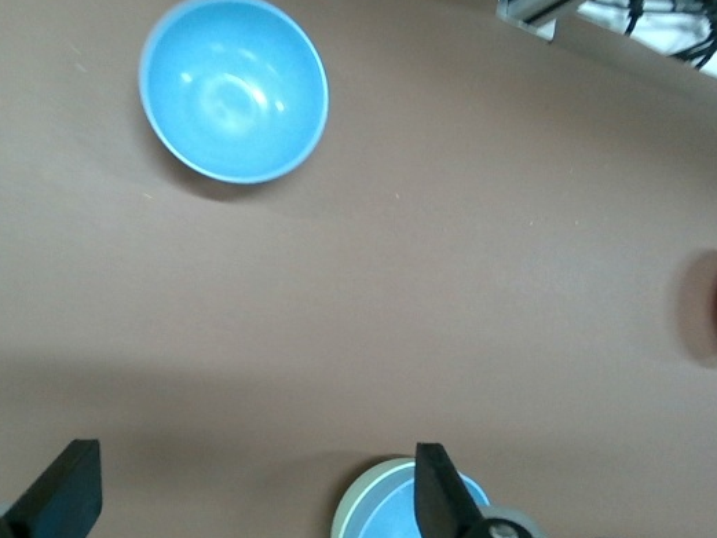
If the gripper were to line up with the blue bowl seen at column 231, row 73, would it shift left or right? Left, that's it.
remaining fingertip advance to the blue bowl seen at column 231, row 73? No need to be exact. Estimated 0.27 metres.
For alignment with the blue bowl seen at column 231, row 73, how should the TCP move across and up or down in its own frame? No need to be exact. Shift 0.04 metres left and 0.18 metres up.
